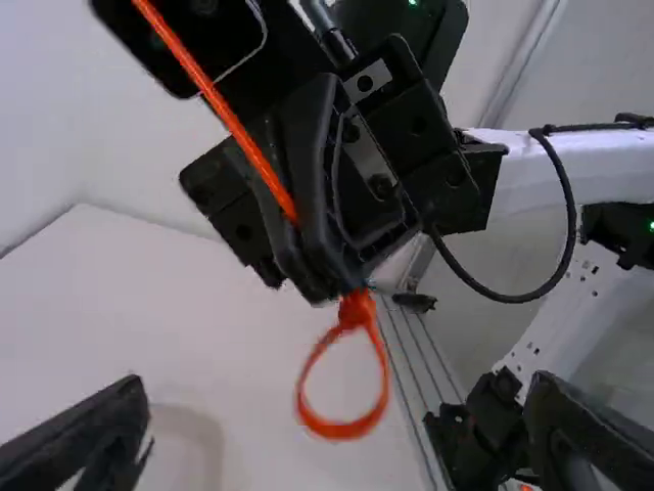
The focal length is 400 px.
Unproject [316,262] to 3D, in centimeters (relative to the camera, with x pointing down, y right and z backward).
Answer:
(0.3, -0.4, -8.2)

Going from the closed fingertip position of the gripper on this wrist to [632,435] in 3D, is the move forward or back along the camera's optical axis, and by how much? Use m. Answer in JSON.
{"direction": "back", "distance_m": 0.031}

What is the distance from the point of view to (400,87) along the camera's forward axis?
15.6 cm

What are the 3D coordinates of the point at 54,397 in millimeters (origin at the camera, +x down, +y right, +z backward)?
(171, -325, -456)

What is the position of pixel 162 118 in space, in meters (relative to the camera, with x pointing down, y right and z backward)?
(-0.271, -0.358, -0.820)

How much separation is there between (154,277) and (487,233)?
752 millimetres

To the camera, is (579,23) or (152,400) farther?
(579,23)

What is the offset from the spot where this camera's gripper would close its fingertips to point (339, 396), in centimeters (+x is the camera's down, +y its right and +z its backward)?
(19.9, 0.6, -53.8)

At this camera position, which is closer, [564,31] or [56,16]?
[56,16]

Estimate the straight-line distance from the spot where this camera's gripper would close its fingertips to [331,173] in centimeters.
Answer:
5.6

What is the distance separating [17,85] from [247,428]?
59.2cm

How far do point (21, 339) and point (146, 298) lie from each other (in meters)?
0.185

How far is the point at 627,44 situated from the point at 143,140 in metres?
1.028

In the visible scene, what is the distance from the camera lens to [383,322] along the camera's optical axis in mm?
832

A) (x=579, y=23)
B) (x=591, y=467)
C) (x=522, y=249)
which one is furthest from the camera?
(x=522, y=249)

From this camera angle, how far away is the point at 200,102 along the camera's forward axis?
0.815 m

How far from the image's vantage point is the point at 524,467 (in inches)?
17.82

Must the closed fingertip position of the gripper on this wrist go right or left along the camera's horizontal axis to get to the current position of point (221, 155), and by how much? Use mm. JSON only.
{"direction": "left", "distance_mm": 43}

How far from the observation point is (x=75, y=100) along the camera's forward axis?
75.1 centimetres

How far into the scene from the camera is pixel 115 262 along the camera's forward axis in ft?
2.389

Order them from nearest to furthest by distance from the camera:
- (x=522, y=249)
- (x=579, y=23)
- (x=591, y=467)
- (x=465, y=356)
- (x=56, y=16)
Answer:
(x=591, y=467)
(x=56, y=16)
(x=579, y=23)
(x=522, y=249)
(x=465, y=356)

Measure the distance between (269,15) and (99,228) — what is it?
2.670 ft

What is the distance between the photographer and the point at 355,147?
13.8 cm

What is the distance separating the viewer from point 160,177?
875 mm

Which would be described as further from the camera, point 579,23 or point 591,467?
point 579,23

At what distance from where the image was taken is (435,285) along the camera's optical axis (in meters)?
1.028

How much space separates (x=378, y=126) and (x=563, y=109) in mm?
902
